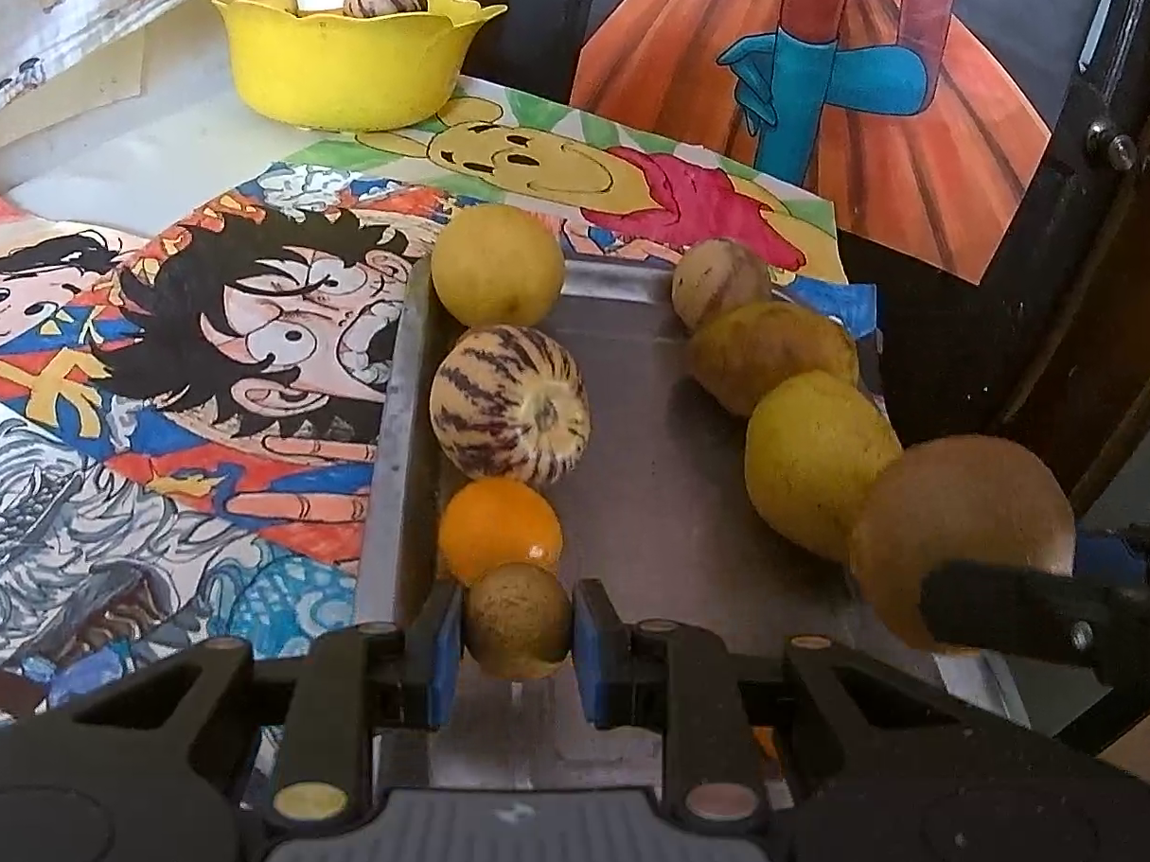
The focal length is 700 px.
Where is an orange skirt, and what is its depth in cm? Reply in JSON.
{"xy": [933, 183], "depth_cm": 72.1}
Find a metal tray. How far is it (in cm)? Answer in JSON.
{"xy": [654, 512], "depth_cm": 23.5}
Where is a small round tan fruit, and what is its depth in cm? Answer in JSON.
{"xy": [518, 614], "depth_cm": 13.8}
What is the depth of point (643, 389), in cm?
28.8
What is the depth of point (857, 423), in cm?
20.3
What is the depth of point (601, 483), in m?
0.242
